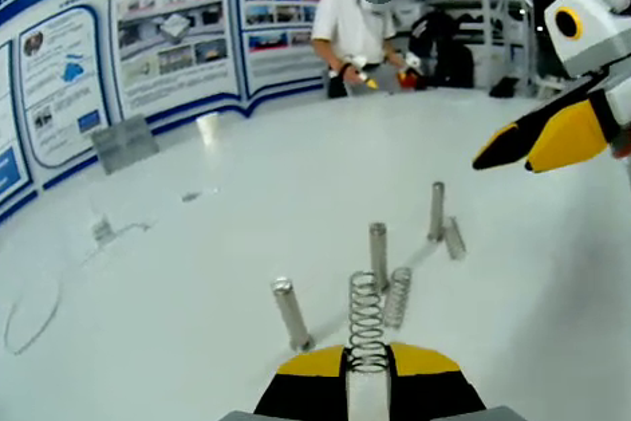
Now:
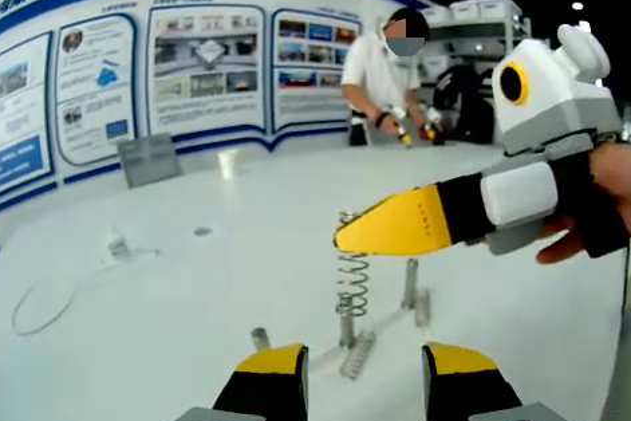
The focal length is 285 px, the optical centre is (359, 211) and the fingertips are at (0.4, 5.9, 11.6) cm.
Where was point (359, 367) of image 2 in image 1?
[401, 312]
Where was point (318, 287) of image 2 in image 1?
[331, 230]
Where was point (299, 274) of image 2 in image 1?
[307, 220]
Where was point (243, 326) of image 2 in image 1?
[254, 284]
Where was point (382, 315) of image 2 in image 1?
[411, 253]
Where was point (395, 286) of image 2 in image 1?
[417, 220]
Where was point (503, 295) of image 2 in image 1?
[530, 219]
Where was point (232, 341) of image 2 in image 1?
[247, 297]
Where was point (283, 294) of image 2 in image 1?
[293, 242]
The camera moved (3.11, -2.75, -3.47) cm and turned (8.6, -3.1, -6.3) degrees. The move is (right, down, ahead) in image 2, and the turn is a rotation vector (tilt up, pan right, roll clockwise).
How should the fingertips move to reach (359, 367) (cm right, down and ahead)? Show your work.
In image 1: (401, 312)
Lens distortion: large, but it has little effect on this depth
Corrected for the turn = (401, 312) rotated by (-8.6, 3.1, 6.3) degrees = (406, 370)
Parallax in x = 406 - 359 = 47 px
Pixels from centre = 406 - 359 = 47 px
Depth = (focal length * move right - pixels from centre * move ahead) / parallax = (285 * 3.11 - 47 * (-3.47)) / 47 = (886.35 - (-163.09)) / 47 = 1049.44 / 47 = 22.3 cm
Right of the camera: about 0.0 cm
Down from the camera: about 13.7 cm
Offset = (right, down, depth) - fingertips = (0.0, 13.7, 22.3) - (0.4, 5.9, 11.6) = (-0.4, 7.8, 10.7) cm
Is that point where the fingertips would close? no
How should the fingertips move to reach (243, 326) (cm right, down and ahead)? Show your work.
In image 1: (254, 284)
Lens distortion: too large to triangulate
Estimated depth: about 25.9 cm
Right of the camera: about -12.0 cm
Down from the camera: about 11.8 cm
Offset = (right, down, depth) - fingertips = (-12.0, 11.8, 25.9) - (0.4, 5.9, 11.6) = (-12.4, 5.9, 14.3) cm
Is that point where the fingertips would close? no
